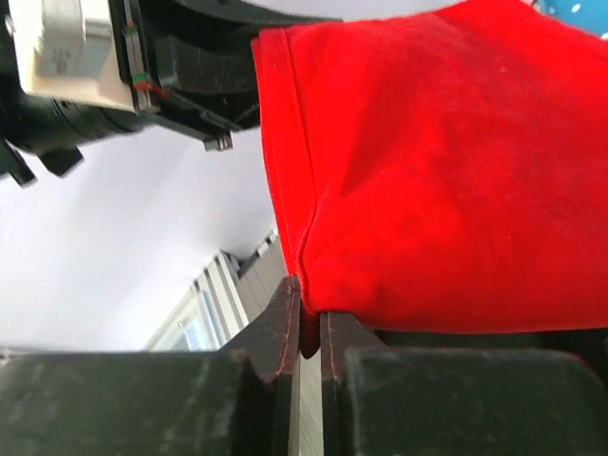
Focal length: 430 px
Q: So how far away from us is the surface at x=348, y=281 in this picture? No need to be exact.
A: Approx. 124mm
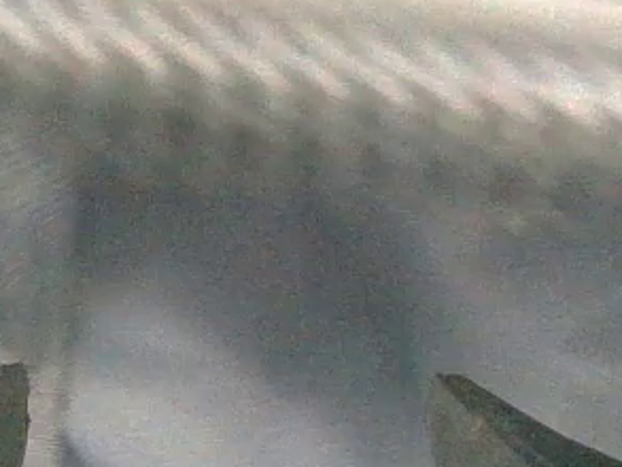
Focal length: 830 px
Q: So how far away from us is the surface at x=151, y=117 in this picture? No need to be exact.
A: Approx. 149mm
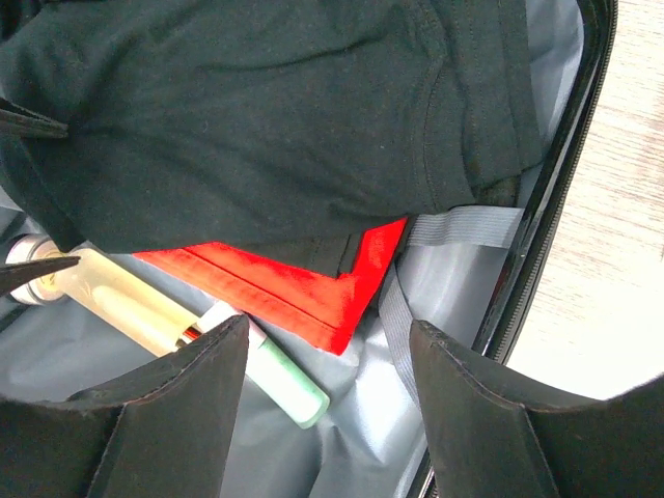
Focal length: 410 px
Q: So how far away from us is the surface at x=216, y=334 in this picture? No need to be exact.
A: Approx. 119mm
